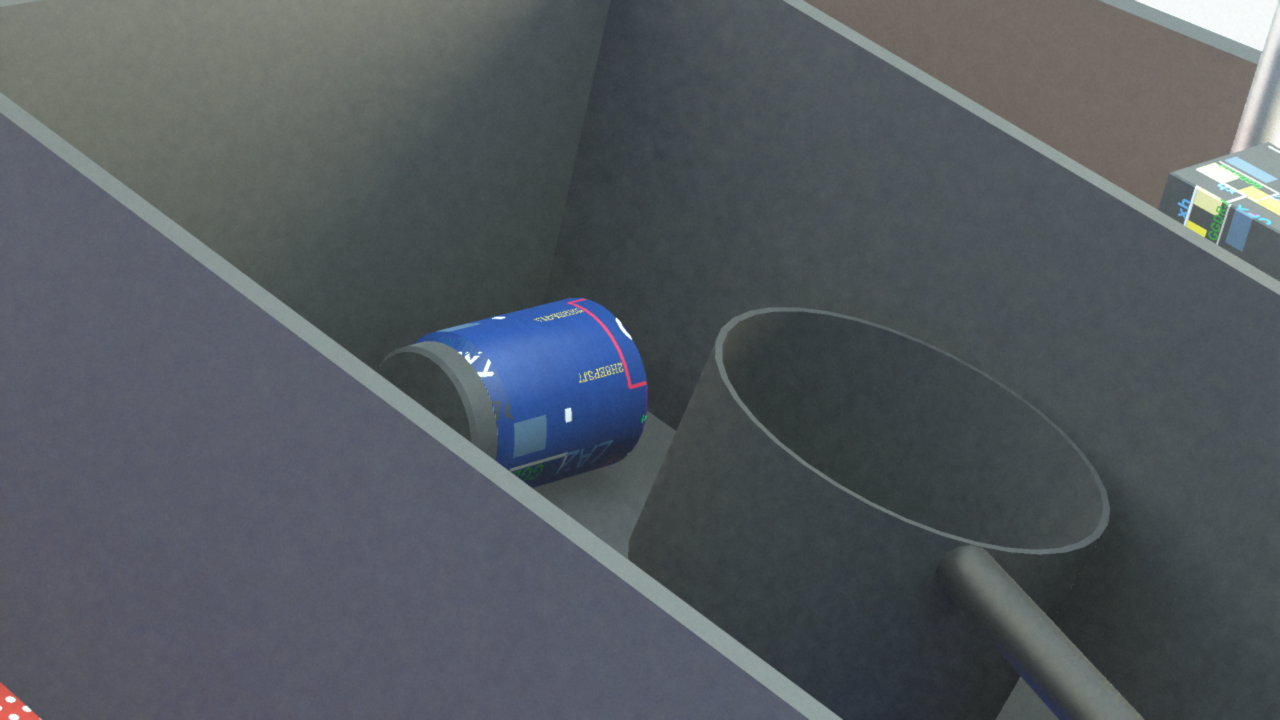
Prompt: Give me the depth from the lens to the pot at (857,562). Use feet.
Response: 4.5 ft.

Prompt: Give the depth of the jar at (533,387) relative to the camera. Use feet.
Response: 5.1 ft.

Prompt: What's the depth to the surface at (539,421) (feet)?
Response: 5.1 ft.

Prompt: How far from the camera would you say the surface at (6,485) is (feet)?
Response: 4.5 ft.

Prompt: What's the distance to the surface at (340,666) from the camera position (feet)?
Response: 4.1 ft.

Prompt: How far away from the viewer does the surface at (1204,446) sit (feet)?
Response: 4.8 ft.

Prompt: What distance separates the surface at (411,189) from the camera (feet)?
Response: 5.3 ft.

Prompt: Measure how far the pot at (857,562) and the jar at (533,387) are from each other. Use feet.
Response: 0.7 ft.

